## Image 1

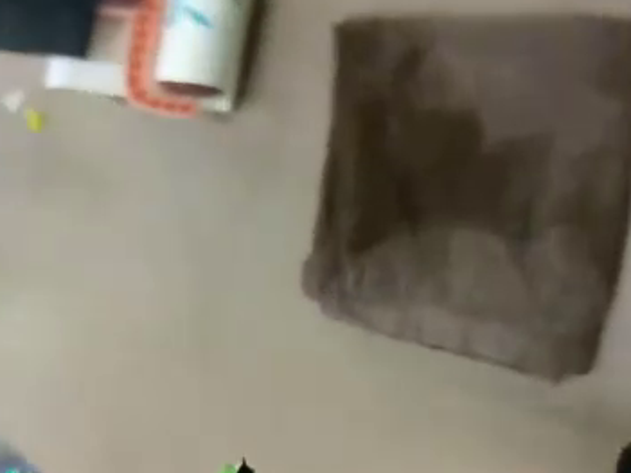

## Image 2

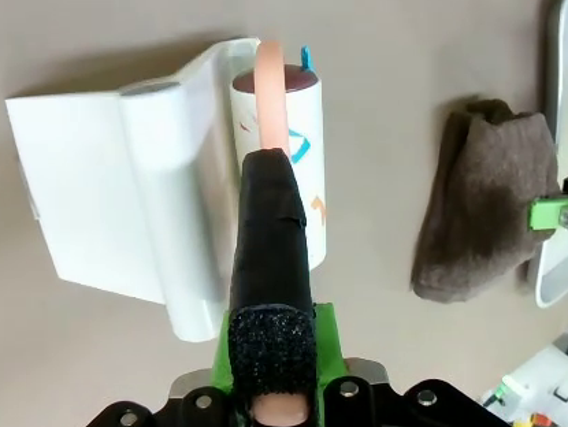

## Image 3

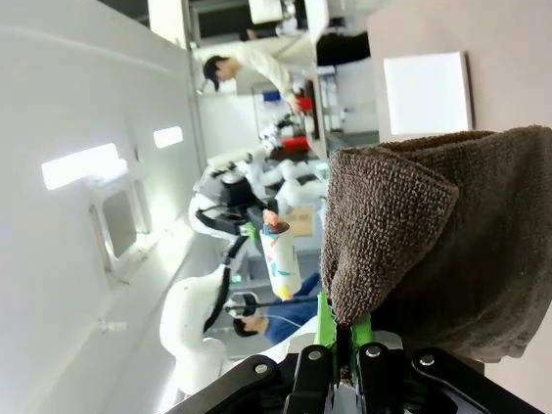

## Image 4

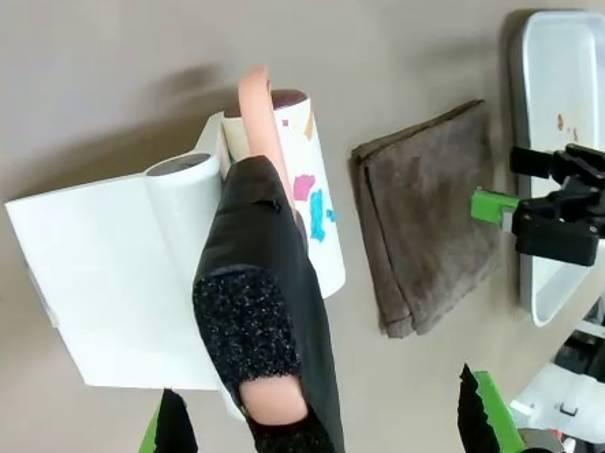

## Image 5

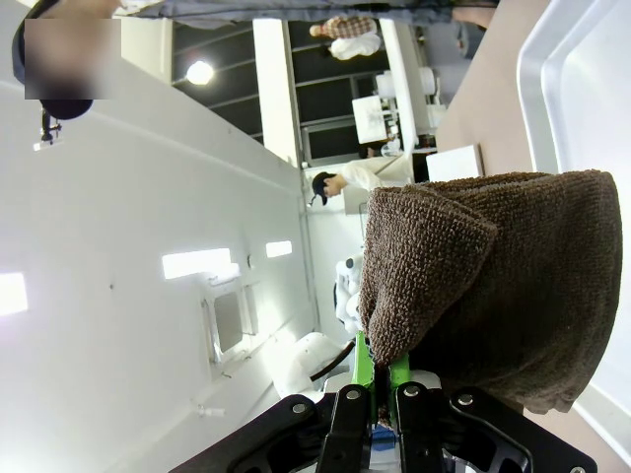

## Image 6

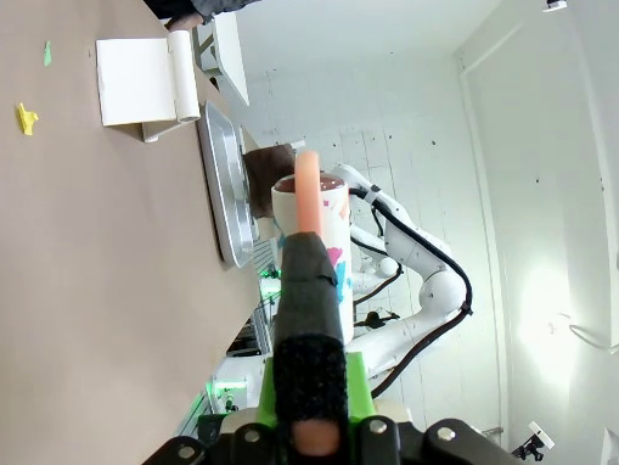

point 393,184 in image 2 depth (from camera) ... 36.1 cm
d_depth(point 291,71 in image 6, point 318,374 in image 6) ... 411.7 cm
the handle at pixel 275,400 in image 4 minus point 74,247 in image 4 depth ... -8.1 cm
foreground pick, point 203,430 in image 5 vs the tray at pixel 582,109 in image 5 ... the tray at pixel 582,109 in image 5
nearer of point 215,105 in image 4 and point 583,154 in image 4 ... point 215,105 in image 4
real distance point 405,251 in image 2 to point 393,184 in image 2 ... 6.6 cm
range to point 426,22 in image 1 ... 31.8 cm
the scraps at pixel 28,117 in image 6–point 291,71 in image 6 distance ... 421.6 cm
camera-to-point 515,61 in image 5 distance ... 34.9 cm
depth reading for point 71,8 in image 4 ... 20.0 cm
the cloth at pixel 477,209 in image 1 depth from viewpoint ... 29.0 cm
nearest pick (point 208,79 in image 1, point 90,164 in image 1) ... point 208,79 in image 1
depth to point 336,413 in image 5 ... 9.2 cm
